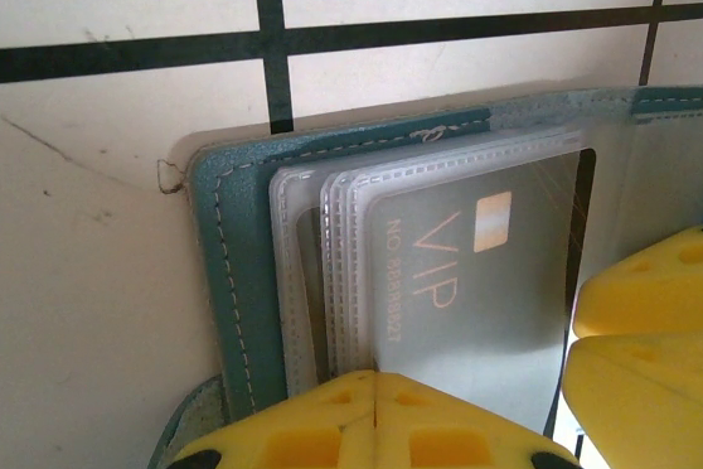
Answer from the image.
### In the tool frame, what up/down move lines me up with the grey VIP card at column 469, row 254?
Up 24 mm.

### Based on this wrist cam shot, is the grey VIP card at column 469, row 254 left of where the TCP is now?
No.

